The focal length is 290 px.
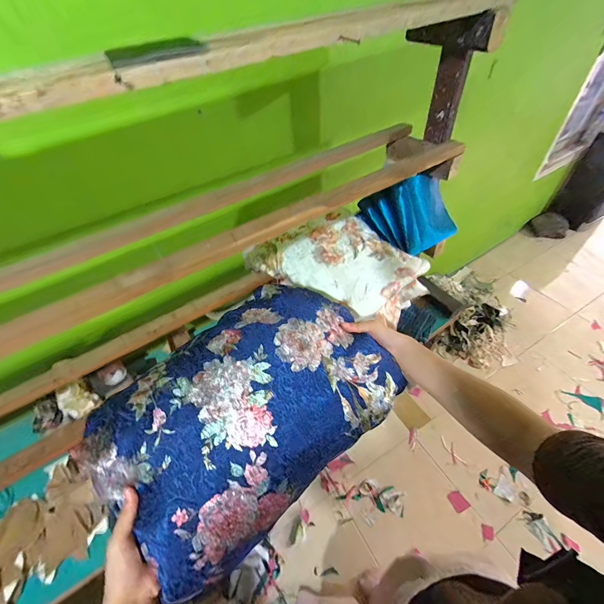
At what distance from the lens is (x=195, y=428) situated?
35.5cm

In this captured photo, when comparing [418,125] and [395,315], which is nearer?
[395,315]

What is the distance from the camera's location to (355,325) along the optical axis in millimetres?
477

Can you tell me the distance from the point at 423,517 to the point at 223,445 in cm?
106.3

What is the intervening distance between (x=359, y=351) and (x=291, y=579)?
1.006 metres

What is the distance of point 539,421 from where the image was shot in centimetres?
36.2

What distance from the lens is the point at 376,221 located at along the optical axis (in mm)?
756

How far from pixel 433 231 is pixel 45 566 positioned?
1102 millimetres

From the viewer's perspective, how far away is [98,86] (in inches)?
10.79

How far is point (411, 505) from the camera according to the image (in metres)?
1.073

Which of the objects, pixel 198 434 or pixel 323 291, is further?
pixel 323 291

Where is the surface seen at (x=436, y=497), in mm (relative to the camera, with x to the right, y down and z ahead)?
(502, 730, 1081)

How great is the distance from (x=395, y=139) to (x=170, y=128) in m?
0.596

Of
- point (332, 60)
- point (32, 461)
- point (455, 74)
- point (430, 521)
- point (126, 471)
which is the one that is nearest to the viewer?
point (126, 471)

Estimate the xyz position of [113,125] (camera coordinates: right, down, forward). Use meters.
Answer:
(-0.367, -0.345, 0.567)

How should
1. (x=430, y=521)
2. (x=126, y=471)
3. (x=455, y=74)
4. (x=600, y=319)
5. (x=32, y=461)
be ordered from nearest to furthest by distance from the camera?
(x=126, y=471), (x=32, y=461), (x=455, y=74), (x=430, y=521), (x=600, y=319)

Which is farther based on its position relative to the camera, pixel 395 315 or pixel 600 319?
pixel 600 319

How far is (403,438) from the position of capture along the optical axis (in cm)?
121.6

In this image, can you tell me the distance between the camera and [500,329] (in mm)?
1470

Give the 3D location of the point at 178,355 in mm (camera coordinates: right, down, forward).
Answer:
(-177, 77, 416)

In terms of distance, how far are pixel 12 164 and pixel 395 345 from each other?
3.014 ft

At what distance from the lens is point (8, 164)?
0.655 metres

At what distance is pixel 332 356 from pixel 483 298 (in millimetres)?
1585
